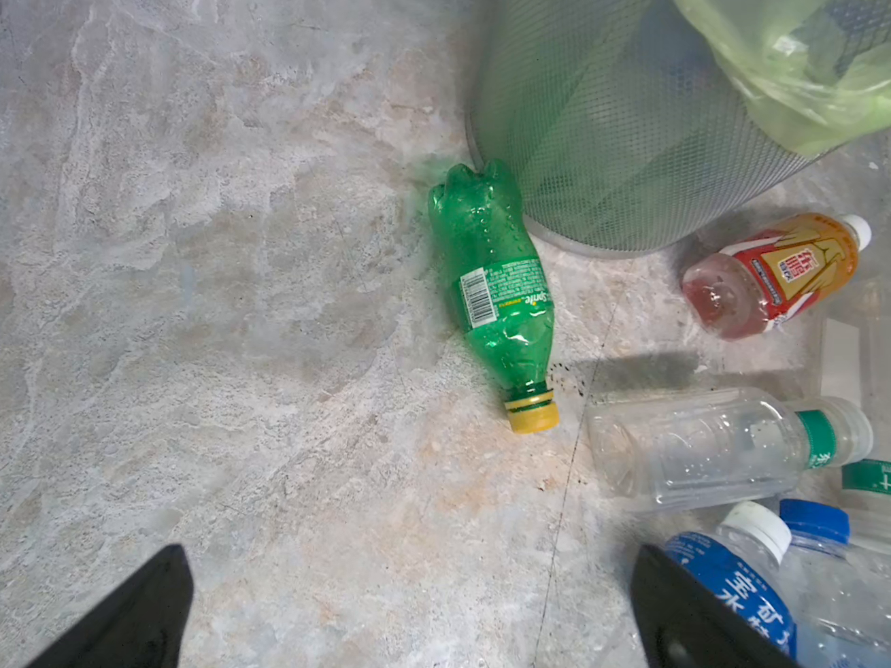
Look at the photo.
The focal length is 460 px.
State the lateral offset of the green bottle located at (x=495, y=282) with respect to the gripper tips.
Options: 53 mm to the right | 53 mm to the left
53 mm to the right

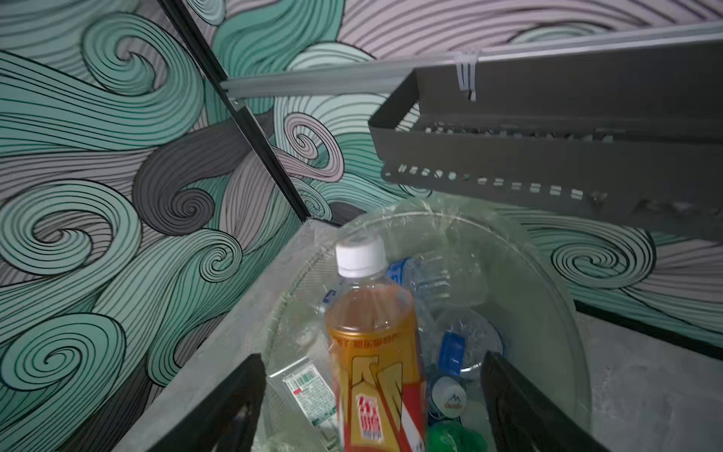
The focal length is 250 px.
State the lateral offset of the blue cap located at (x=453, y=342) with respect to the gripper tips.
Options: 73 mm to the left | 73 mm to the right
73 mm to the right

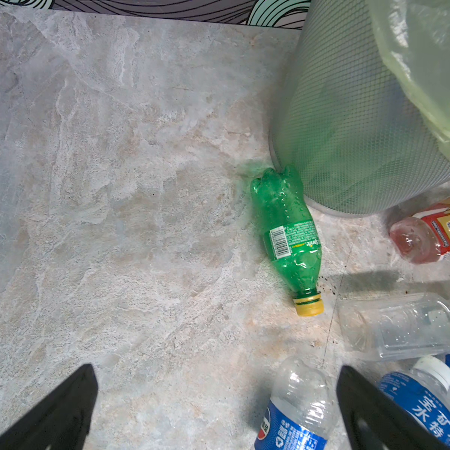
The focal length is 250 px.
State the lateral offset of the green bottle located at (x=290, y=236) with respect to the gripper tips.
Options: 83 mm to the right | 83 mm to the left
83 mm to the right

